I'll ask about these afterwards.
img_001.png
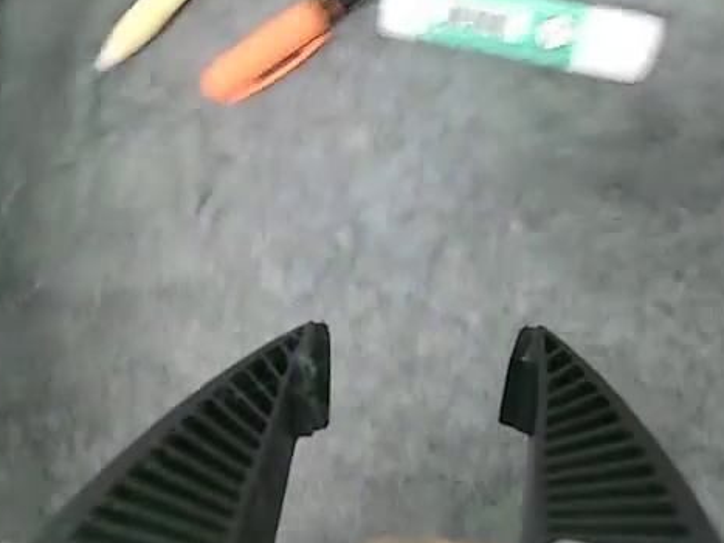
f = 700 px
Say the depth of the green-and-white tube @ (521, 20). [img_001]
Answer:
20.3 centimetres
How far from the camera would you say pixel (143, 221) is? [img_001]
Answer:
24.2 centimetres
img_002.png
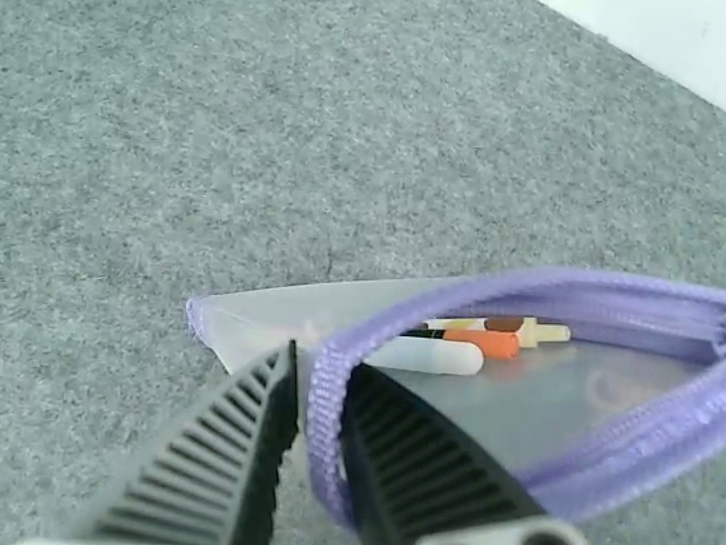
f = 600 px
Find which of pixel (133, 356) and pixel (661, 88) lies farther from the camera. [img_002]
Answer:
pixel (661, 88)
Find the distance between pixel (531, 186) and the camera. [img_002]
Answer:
37.5 centimetres
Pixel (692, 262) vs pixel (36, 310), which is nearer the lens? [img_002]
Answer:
pixel (36, 310)
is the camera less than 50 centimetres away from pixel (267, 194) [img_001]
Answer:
yes
